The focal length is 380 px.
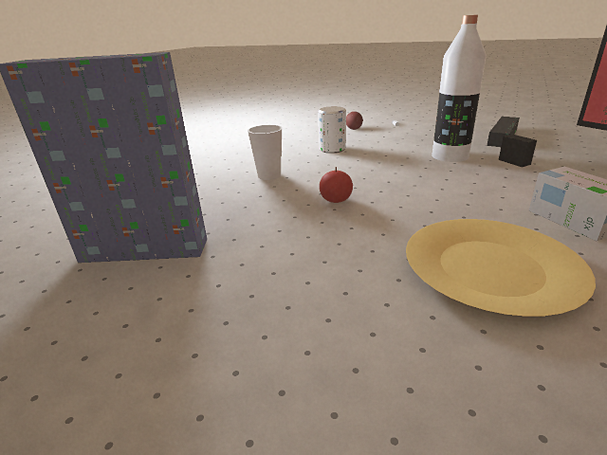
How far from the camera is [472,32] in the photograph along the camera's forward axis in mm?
803

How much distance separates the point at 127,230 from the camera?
0.573 m

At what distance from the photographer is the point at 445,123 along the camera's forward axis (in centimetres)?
88.7

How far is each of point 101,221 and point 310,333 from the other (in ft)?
1.179

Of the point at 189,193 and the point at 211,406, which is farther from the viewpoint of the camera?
the point at 189,193

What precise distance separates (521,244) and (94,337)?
1.971 feet

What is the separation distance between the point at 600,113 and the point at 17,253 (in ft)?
3.636

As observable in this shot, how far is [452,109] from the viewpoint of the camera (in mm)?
863

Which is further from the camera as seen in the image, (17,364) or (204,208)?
(204,208)

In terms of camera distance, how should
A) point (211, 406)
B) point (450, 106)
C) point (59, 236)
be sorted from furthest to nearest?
point (450, 106), point (59, 236), point (211, 406)

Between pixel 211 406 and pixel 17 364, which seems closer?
pixel 211 406

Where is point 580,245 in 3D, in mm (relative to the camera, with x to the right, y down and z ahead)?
(423, 27, 576)

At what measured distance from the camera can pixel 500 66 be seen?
7.689 ft

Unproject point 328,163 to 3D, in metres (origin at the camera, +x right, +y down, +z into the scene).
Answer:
(0.063, -0.161, 0.951)

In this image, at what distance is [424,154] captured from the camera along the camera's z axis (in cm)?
97.9

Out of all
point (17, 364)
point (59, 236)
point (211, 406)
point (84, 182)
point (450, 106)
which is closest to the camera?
point (211, 406)

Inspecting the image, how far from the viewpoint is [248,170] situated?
0.937 m

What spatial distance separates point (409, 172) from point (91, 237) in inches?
25.69

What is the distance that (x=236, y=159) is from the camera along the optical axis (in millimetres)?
1012

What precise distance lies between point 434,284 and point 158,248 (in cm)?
40.9

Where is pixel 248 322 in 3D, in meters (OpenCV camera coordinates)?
(-0.067, 0.117, 0.462)

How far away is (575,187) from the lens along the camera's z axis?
59.3 cm

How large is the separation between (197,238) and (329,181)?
0.268m
